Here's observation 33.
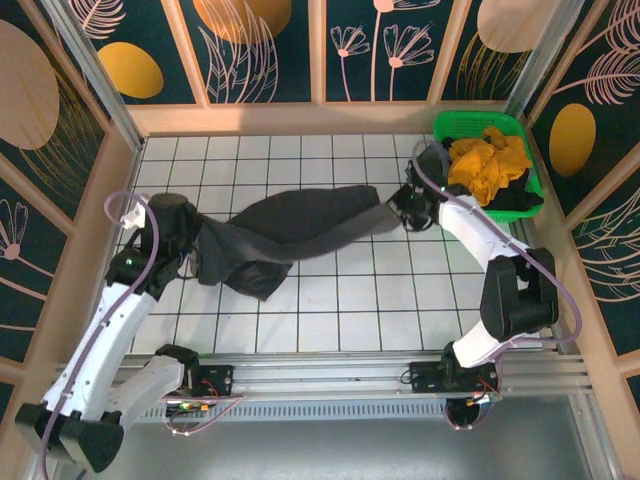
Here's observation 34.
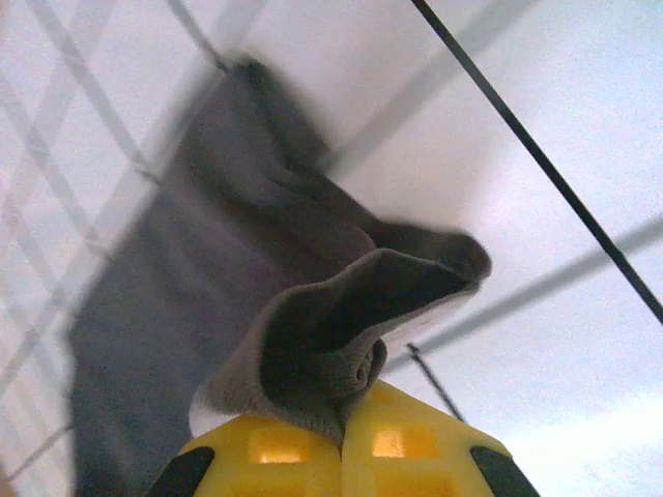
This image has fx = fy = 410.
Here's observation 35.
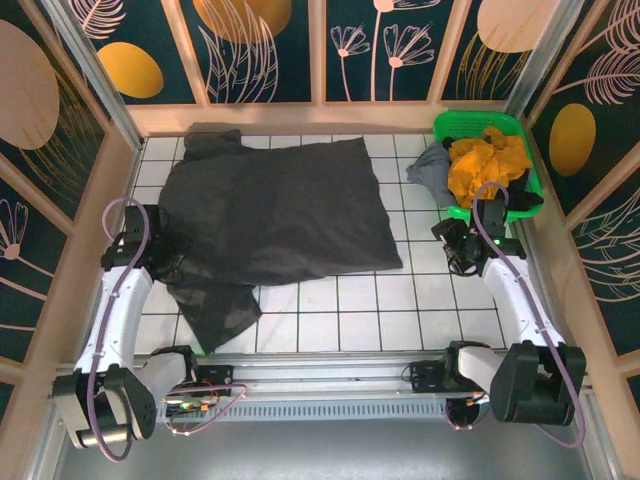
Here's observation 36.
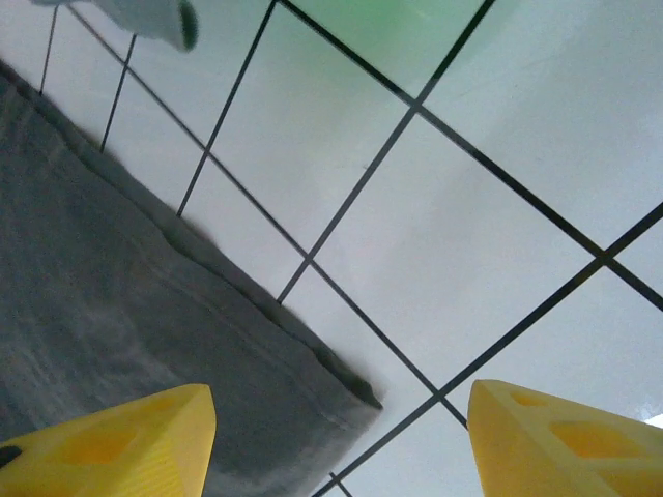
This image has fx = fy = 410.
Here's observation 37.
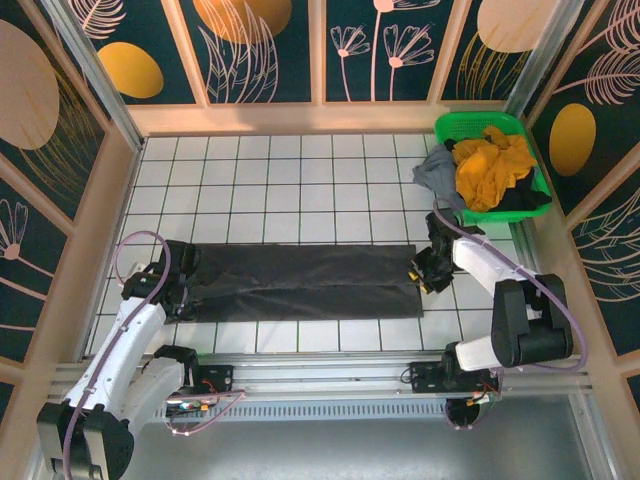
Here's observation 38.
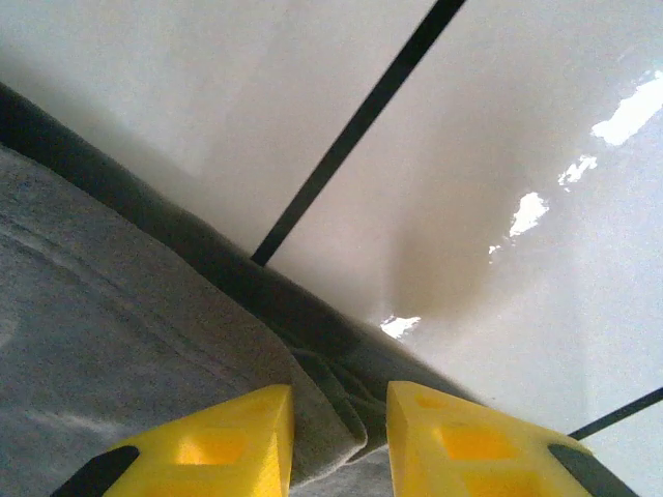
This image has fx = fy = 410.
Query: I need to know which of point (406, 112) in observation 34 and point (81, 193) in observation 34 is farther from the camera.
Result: Looks like point (81, 193) in observation 34.
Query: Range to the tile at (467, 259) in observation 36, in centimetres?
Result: That's 18.5 cm.
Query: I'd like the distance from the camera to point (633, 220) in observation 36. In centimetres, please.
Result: The camera is 14.9 cm from point (633, 220) in observation 36.
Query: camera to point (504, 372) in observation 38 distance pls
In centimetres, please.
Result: It's about 10.7 cm away.
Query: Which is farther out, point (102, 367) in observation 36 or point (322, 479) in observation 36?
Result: My answer is point (102, 367) in observation 36.
